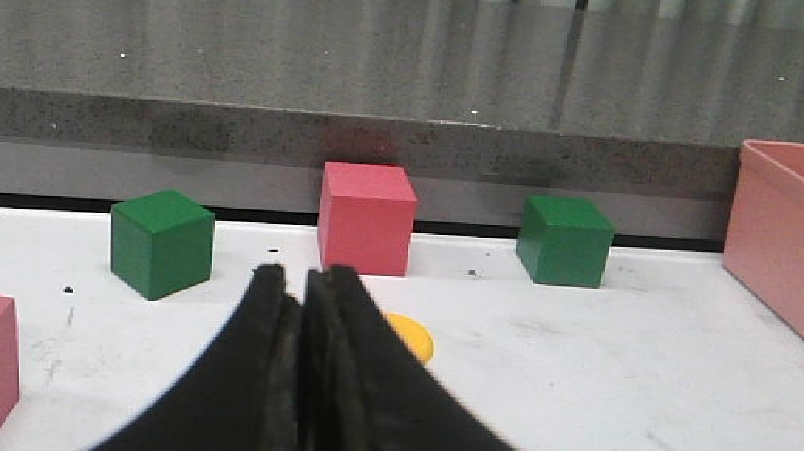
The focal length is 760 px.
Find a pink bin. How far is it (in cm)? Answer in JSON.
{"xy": [767, 227], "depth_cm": 54.5}
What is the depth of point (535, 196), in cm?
57.3
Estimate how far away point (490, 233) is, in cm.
61.3
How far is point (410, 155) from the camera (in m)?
0.58
